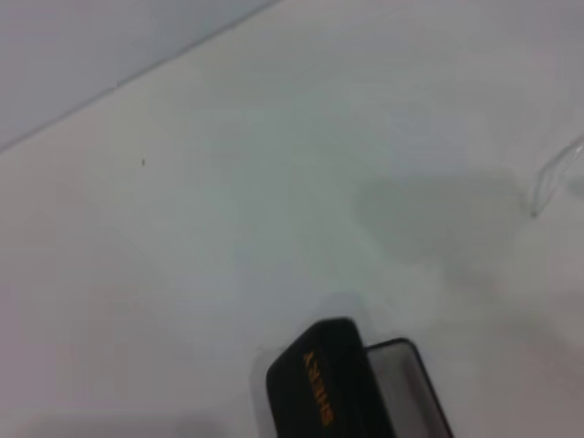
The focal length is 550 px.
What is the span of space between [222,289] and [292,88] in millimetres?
162

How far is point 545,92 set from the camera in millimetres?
393

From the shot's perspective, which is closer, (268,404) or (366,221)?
(268,404)

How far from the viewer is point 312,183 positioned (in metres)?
0.35

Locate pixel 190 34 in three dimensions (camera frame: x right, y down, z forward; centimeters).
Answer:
(-7.1, -13.8, 41.2)

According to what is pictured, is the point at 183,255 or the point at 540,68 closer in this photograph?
the point at 183,255

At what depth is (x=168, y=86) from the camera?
0.40 m

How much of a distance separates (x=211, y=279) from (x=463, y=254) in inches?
5.83

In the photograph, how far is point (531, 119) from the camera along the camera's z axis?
38.0cm

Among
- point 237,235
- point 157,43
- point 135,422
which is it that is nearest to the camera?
point 135,422

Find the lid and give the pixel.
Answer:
(319, 389)

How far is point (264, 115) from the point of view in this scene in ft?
1.26

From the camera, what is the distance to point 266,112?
38.6 cm

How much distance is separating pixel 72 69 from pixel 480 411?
1.063ft

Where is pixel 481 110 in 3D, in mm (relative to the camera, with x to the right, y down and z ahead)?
(134, -76, 385)

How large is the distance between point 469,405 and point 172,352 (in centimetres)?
15.6

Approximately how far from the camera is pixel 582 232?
13.18 inches

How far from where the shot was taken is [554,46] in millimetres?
417
